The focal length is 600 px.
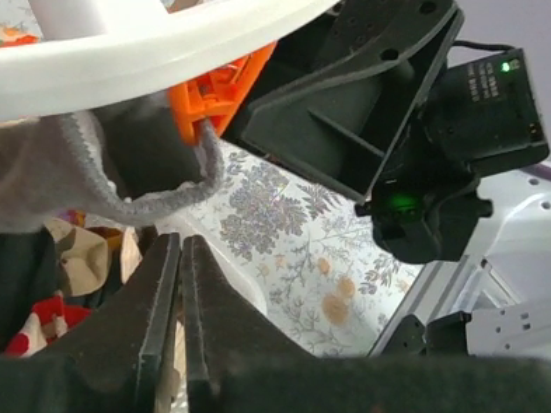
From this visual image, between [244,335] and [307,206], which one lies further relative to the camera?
[307,206]

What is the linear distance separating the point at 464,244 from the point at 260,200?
372mm

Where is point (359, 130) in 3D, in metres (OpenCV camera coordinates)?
(0.037, -0.035, 0.281)

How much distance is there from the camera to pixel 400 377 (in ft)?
0.12

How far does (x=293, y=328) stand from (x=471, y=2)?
45.9 centimetres

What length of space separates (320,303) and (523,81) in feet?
1.50

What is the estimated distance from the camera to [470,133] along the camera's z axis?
0.35 meters

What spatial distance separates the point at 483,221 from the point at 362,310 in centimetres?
39.1

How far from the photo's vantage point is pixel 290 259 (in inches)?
29.66

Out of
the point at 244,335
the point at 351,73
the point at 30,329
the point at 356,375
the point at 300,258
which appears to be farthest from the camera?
the point at 300,258

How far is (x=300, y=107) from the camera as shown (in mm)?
242

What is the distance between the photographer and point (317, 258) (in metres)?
0.78

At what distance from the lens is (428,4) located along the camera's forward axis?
0.902 feet

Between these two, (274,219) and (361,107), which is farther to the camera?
(274,219)

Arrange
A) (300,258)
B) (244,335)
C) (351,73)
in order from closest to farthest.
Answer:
(244,335)
(351,73)
(300,258)

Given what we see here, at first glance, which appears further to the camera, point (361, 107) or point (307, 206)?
point (307, 206)

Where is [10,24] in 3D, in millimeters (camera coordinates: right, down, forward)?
(-309, -212, 655)

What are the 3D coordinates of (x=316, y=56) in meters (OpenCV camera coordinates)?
(0.020, -0.076, 0.305)

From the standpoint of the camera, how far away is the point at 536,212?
0.41 meters

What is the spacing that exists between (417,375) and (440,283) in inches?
35.01

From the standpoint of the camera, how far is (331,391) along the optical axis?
0.04 m

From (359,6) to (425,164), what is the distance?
0.13 m

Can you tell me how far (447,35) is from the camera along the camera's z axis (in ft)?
0.93
